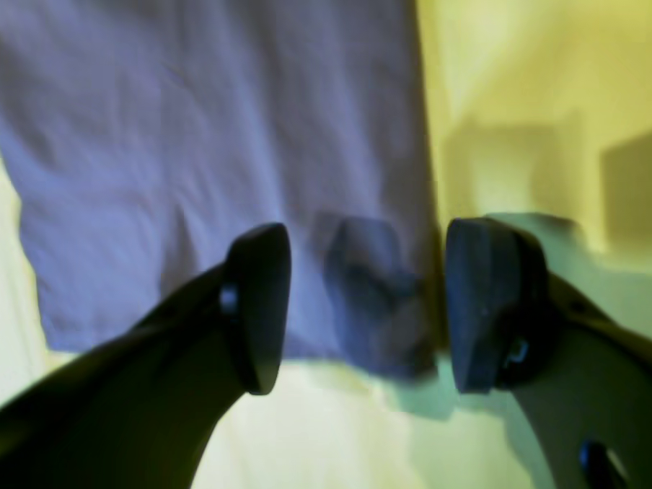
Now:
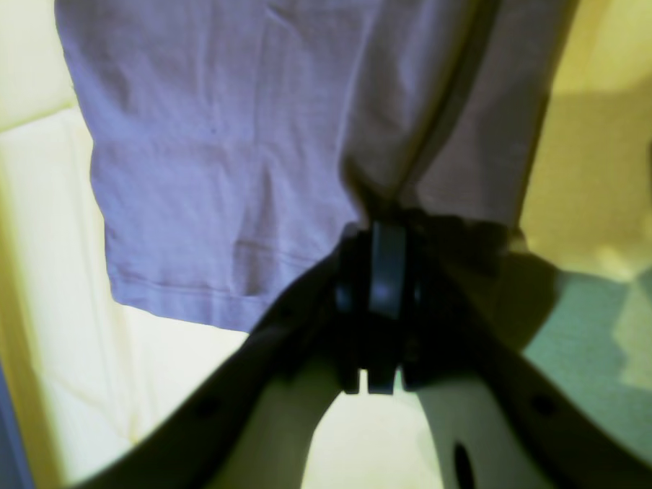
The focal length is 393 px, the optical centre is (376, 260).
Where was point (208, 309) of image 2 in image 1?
hidden
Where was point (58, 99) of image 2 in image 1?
out of view
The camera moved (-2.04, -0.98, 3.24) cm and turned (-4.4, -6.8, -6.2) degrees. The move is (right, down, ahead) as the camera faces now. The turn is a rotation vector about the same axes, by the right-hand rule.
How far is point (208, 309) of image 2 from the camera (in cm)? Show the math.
In image 1: hidden, so can't triangulate
Estimated depth ≈ 20.0 cm
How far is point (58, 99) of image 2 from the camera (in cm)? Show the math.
In image 1: out of view, so can't triangulate
Estimated depth ≈ 24.5 cm
